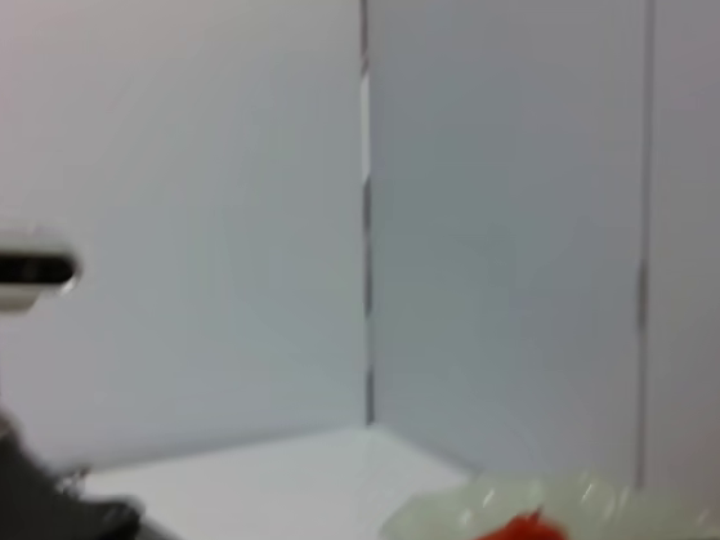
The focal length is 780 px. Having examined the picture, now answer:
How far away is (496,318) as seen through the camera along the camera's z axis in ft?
2.371

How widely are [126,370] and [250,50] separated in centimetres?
36.6

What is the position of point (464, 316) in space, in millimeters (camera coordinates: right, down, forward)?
(103, 46, 765)

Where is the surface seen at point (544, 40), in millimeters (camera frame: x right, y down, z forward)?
(151, -189, 645)

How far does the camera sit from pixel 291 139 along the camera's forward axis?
2.864 feet

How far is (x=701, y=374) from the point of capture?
533 mm

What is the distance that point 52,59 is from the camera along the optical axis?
76.9 centimetres

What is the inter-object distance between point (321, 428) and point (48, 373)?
30.8 centimetres

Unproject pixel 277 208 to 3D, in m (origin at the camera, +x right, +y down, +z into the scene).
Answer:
(-0.093, -0.070, 0.875)

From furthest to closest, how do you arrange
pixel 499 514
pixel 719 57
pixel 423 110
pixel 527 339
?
pixel 423 110, pixel 527 339, pixel 499 514, pixel 719 57

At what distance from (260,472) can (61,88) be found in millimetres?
429

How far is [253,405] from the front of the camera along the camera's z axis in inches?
34.90

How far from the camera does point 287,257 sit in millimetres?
886

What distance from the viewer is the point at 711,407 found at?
0.527m

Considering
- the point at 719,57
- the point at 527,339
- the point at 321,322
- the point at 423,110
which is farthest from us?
the point at 321,322

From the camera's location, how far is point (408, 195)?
2.756 ft

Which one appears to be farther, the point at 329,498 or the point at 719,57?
the point at 329,498

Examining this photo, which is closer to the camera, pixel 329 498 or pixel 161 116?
pixel 329 498

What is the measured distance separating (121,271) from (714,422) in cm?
57.3

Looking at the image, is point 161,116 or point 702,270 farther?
point 161,116

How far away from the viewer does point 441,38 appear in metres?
0.769

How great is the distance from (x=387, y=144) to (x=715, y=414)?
0.466 meters

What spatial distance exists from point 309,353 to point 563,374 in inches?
13.55
